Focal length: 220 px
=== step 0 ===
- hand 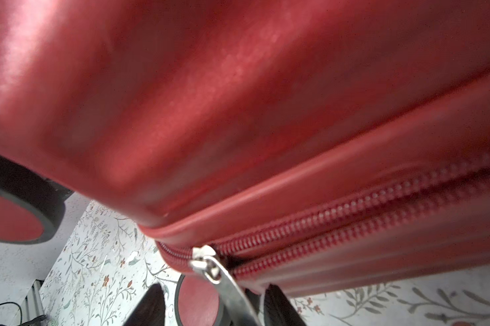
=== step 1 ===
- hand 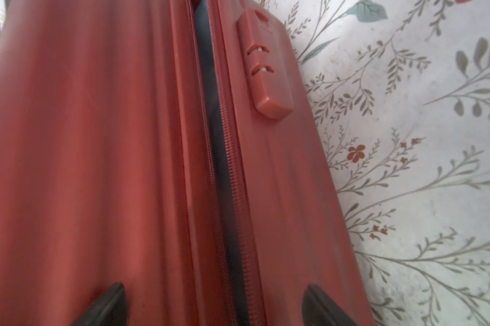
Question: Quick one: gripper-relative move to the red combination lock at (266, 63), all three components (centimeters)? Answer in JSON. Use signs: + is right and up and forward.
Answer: {"right_cm": 3, "up_cm": 8, "forward_cm": 9}

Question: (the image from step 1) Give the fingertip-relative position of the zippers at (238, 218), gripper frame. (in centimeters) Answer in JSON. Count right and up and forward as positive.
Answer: {"right_cm": 1, "up_cm": 2, "forward_cm": 3}

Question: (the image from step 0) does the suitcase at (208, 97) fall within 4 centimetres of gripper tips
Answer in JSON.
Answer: {"estimate": false}

